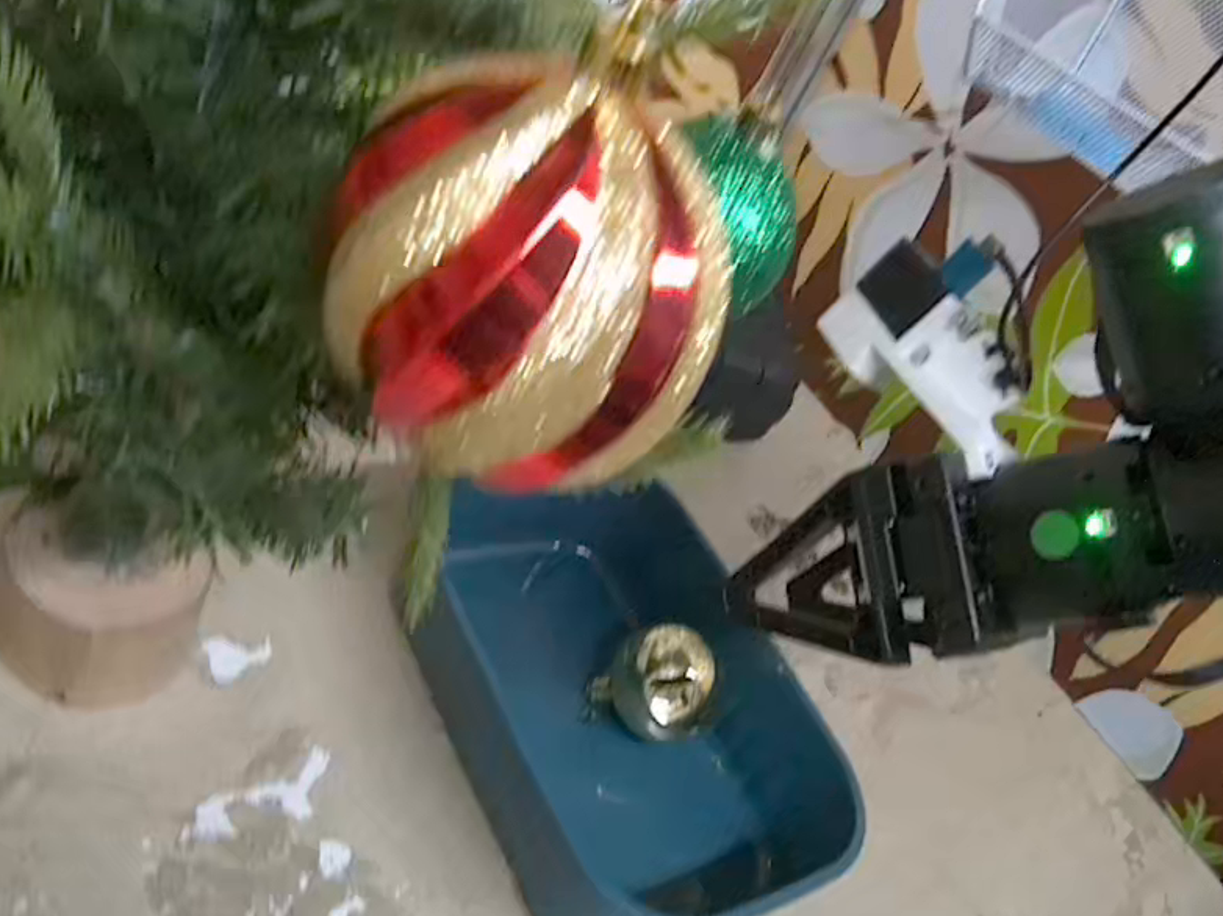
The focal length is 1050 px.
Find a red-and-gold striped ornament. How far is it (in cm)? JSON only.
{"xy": [527, 275], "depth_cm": 17.1}
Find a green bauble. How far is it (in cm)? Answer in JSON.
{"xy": [737, 152], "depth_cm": 30.5}
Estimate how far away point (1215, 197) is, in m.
0.291
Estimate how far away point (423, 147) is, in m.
0.175
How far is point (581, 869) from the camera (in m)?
0.397
